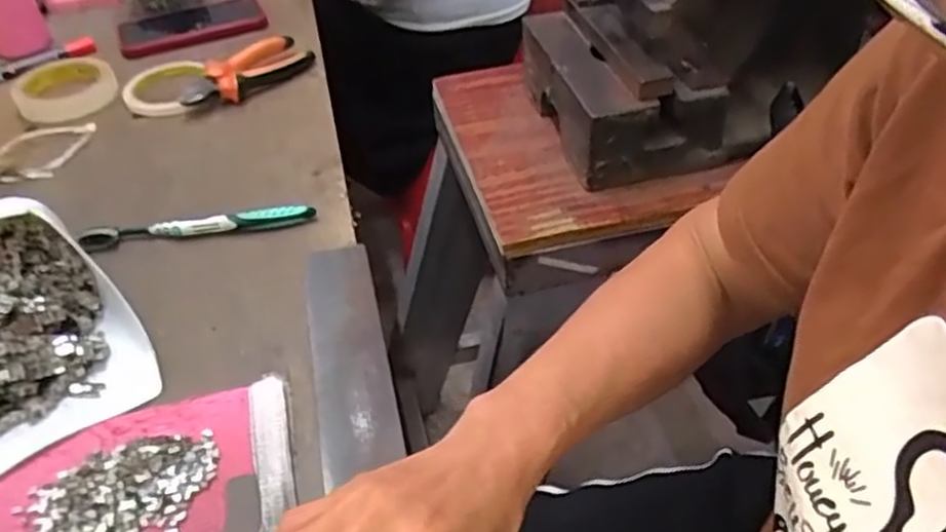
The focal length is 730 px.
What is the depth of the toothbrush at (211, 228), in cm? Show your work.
Opposite edges: (78, 242), (316, 212)
True span across the view ≈ 19.4 cm
Apparent span = sqrt((316 - 78)^2 + (242 - 212)^2) = 240 px
Distance = focal length * true span / apparent span = 730 * 19.4 / 240 = 59.0 cm
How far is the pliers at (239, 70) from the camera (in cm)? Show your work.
Opposite edges: (180, 104), (310, 50)
True span across the view ≈ 14.6 cm
Apparent span = sqrt((310 - 180)^2 + (104 - 50)^2) = 141 px
Distance = focal length * true span / apparent span = 730 * 14.6 / 141 = 75.6 cm
